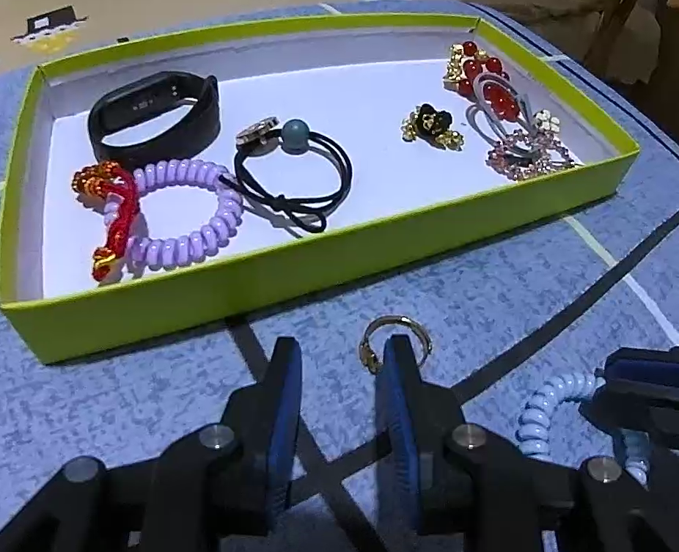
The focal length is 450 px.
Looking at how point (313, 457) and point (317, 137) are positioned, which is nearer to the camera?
point (313, 457)

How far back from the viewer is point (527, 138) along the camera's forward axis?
20.6 cm

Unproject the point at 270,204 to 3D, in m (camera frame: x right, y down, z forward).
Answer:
(-0.025, -0.026, 0.162)

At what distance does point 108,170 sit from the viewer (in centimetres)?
15.2

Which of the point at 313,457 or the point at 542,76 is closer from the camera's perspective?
the point at 313,457

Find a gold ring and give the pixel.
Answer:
[369, 356]

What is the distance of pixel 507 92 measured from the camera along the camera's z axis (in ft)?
0.756

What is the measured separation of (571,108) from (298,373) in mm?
216

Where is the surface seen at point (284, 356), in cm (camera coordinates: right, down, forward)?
(-1.3, 2.0, 10.9)

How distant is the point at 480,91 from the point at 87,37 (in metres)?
0.425

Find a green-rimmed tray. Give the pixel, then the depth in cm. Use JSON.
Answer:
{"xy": [317, 273], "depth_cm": 13.9}

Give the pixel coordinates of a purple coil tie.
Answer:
[185,214]

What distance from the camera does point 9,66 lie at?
0.340 meters

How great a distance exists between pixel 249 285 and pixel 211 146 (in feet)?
0.294

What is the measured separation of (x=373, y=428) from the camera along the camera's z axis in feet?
0.414

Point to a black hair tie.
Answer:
(295, 170)

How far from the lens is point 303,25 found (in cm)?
22.2

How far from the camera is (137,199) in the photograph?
149 mm

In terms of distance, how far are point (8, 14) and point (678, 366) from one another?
774 millimetres

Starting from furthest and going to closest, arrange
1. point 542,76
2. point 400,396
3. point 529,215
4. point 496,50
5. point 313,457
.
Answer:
1. point 496,50
2. point 542,76
3. point 529,215
4. point 313,457
5. point 400,396

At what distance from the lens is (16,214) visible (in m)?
0.125

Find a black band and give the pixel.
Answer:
[156,115]
